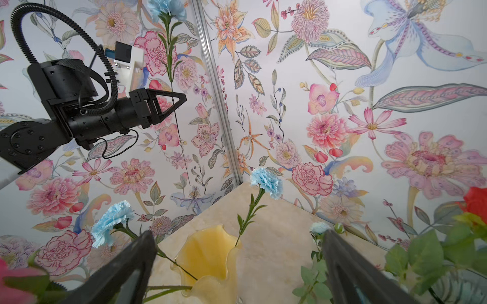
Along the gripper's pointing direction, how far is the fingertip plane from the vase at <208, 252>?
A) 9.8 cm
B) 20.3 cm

B

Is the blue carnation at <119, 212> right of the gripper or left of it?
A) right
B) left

B

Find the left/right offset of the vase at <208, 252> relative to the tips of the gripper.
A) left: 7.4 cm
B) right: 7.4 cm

A

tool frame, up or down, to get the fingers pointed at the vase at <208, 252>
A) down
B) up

A

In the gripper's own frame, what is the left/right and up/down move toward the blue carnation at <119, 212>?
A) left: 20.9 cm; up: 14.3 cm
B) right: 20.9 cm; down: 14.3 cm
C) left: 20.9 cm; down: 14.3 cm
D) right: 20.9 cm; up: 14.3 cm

C

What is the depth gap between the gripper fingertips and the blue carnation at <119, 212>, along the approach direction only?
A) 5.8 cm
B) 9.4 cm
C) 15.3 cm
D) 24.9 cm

C

